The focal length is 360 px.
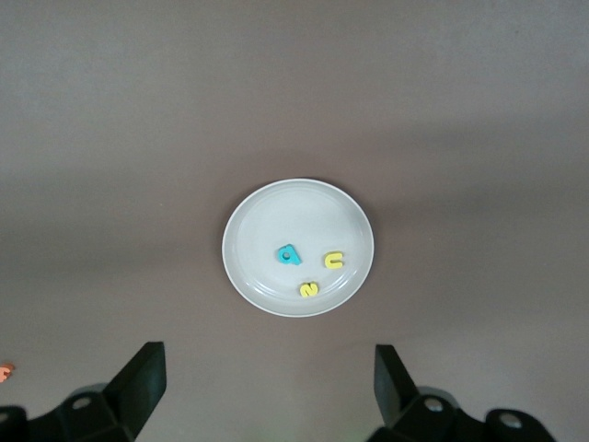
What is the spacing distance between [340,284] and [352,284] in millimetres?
16

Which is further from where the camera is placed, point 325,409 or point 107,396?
point 325,409

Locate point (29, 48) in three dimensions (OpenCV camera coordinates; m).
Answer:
(-0.299, -0.195, 0.396)

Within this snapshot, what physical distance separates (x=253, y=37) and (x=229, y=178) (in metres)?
0.166

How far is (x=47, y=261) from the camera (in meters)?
0.485

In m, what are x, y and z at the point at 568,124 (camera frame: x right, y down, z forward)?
(0.341, -0.123, 0.443)

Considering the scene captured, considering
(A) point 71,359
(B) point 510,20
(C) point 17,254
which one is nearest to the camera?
(B) point 510,20

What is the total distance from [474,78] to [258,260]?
353 mm

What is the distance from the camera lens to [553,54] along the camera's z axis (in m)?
0.415

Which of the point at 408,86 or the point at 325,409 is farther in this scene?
the point at 325,409

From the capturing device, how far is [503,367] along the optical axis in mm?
572

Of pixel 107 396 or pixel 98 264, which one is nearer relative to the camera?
pixel 107 396

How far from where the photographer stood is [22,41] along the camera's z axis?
39.4 cm

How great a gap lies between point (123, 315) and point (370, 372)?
0.388m

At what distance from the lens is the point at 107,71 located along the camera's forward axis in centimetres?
40.6

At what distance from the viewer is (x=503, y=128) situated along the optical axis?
443mm

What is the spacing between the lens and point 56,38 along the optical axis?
0.393 metres

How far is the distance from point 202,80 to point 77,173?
19.8 centimetres

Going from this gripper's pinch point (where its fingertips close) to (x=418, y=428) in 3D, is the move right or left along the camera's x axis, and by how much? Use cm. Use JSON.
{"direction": "right", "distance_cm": 4.3}

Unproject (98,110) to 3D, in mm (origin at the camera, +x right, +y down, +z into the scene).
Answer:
(-237, -133, 420)

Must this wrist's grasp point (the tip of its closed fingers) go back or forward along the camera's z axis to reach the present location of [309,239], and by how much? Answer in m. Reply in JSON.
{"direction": "forward", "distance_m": 0.320}

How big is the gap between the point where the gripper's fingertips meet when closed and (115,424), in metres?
0.078

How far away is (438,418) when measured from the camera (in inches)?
3.86

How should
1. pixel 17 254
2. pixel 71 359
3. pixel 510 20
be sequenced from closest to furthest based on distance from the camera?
pixel 510 20 < pixel 17 254 < pixel 71 359

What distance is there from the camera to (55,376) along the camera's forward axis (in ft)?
1.806

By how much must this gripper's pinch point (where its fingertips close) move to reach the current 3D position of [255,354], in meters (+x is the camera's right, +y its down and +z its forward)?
(-0.053, 0.145, 0.385)

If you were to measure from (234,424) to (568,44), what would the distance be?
716 millimetres
